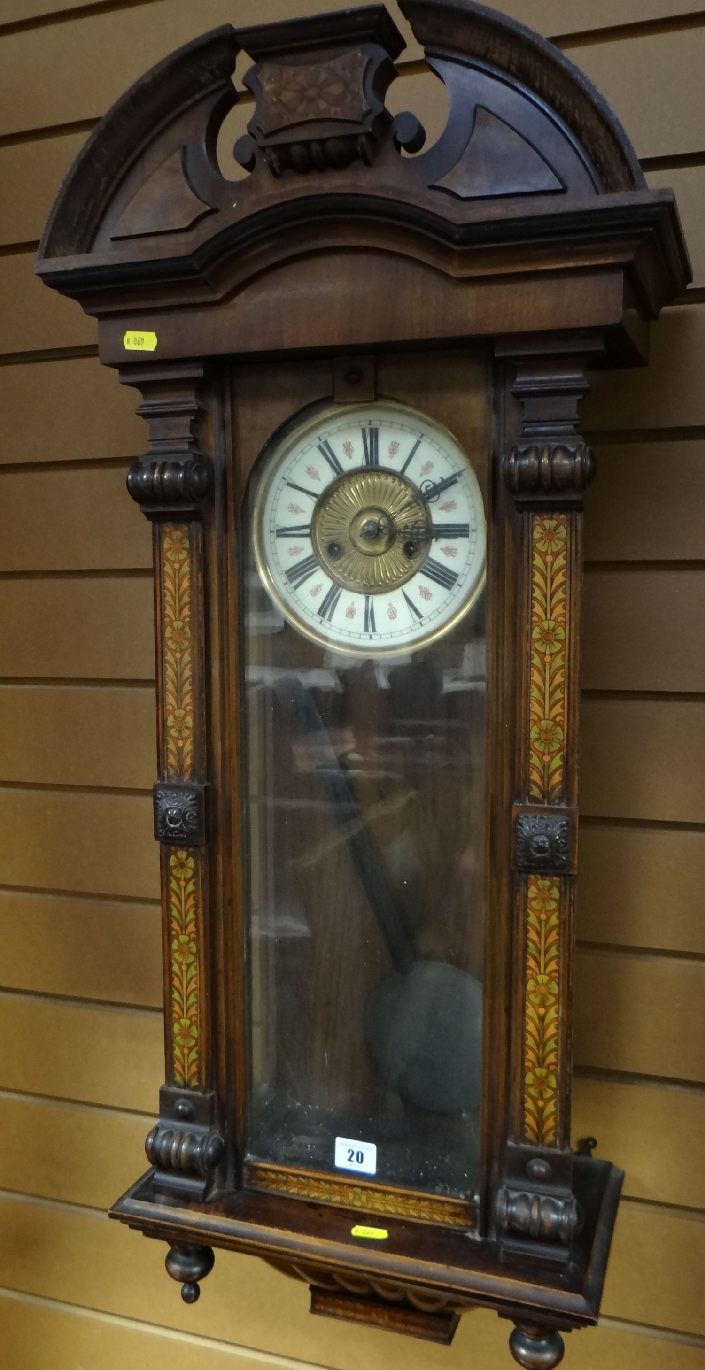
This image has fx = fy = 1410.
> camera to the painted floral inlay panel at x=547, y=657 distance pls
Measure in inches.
37.4 inches.
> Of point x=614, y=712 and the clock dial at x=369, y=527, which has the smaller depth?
The clock dial at x=369, y=527.
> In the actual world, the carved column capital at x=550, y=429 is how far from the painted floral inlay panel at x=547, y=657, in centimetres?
15.1 centimetres.
